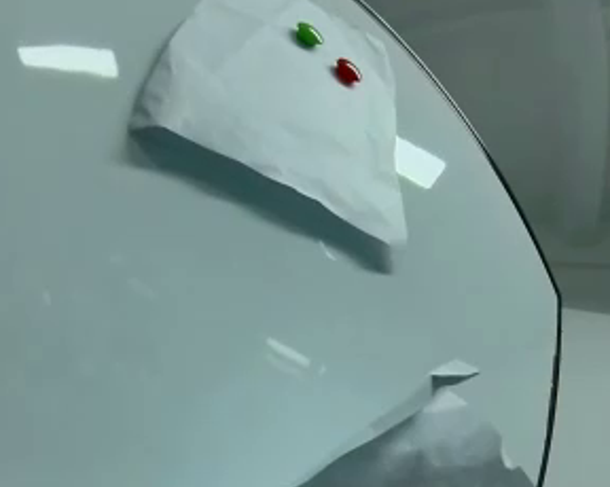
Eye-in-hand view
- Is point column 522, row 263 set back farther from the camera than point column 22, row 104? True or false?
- true
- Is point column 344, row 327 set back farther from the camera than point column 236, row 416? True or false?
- true
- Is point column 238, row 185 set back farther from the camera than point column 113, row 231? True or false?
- true
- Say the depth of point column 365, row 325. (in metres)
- 0.215 m
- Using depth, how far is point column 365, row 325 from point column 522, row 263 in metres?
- 0.403 m
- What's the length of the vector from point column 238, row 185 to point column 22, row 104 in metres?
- 0.129 m
